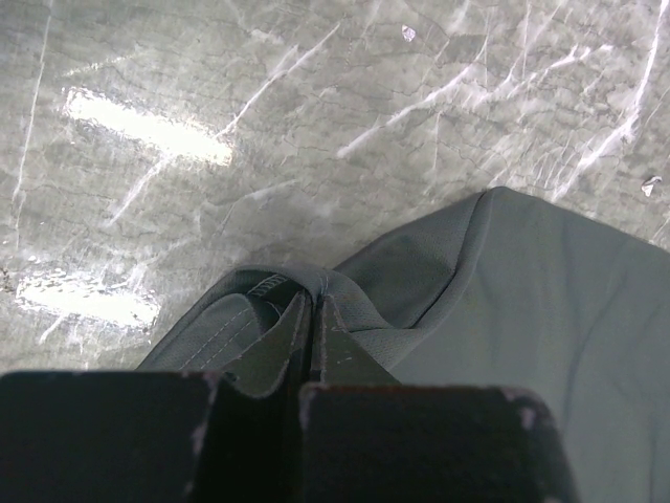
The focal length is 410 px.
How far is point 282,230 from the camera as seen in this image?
18.8 cm

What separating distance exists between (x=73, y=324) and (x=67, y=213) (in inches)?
1.83

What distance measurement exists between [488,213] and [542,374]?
0.353 ft

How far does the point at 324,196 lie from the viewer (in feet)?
0.628

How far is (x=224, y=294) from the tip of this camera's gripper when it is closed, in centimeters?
5.6

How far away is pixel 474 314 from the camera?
22.4 cm

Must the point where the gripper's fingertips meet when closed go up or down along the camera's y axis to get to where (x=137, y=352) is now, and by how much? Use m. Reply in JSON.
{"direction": "down", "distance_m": 0.026}

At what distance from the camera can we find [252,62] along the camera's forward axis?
0.571ft

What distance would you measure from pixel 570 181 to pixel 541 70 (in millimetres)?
62

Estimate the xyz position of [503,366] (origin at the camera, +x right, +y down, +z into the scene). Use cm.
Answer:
(9.8, 6.4, 23.4)

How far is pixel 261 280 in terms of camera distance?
0.180 m

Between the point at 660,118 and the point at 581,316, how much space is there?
0.413 feet

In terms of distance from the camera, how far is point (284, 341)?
9.8 centimetres

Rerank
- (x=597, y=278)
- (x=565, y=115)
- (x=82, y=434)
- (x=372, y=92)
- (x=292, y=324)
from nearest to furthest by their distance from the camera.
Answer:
(x=82, y=434) < (x=292, y=324) < (x=372, y=92) < (x=565, y=115) < (x=597, y=278)

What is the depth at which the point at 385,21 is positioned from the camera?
0.613 ft

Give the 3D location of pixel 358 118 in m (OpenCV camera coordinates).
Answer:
(0.012, -0.063, 0.190)

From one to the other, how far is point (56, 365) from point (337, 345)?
0.142 metres

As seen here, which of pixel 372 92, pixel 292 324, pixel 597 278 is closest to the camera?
pixel 292 324

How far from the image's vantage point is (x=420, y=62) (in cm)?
19.4

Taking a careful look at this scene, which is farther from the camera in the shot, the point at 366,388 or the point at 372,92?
the point at 372,92

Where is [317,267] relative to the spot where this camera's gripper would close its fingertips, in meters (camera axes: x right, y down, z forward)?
(-0.001, -0.011, 0.043)

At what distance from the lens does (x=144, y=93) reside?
0.165 m

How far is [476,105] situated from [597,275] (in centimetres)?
12.7

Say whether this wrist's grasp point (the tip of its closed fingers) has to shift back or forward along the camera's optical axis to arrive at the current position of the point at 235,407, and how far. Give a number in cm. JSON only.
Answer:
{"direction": "back", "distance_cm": 10.8}

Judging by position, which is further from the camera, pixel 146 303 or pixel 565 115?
pixel 565 115

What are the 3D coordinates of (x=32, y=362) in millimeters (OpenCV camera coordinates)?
(-125, 45, 168)
